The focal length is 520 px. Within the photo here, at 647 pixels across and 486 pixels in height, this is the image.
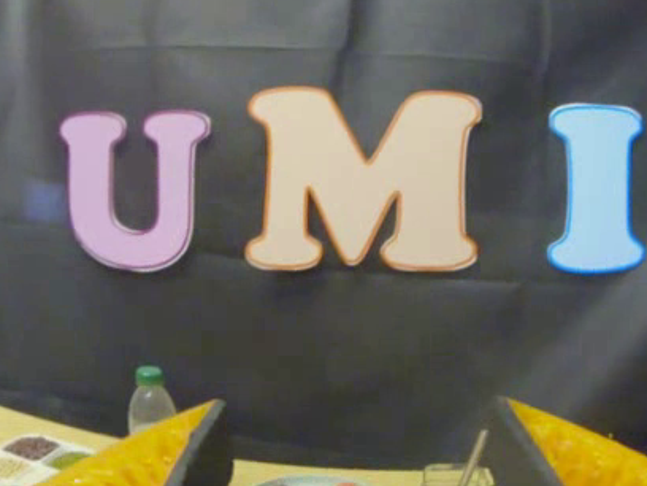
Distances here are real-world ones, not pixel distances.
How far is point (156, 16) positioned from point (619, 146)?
80.5 centimetres

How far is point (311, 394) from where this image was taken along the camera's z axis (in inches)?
31.31

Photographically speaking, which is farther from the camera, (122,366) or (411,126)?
(122,366)

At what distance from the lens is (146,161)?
0.801 meters

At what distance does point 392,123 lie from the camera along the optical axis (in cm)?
74.0

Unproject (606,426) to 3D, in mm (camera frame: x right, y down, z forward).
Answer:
(466, 365, 733)

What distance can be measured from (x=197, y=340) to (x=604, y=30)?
884 mm

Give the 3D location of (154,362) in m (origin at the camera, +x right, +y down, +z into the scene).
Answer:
(-0.286, 0.233, 0.827)

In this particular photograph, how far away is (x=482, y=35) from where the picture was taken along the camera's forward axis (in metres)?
0.714

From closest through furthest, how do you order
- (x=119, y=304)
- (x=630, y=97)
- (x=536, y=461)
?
(x=536, y=461)
(x=630, y=97)
(x=119, y=304)

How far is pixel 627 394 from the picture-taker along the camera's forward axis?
2.375 feet

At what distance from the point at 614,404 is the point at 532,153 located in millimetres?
495

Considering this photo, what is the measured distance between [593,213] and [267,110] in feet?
1.746

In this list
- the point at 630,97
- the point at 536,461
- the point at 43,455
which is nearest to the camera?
the point at 536,461

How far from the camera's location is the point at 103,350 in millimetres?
838

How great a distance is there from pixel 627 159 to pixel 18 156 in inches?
41.43

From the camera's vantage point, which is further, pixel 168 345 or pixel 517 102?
pixel 168 345

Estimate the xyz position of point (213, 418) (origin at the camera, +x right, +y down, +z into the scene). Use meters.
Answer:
(-0.031, 0.055, 0.134)

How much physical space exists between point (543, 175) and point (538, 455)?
2.313 feet

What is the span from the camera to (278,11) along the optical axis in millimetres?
749

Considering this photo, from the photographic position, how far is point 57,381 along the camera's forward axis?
33.49 inches

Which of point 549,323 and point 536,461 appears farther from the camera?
point 549,323

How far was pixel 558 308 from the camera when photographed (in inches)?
29.09
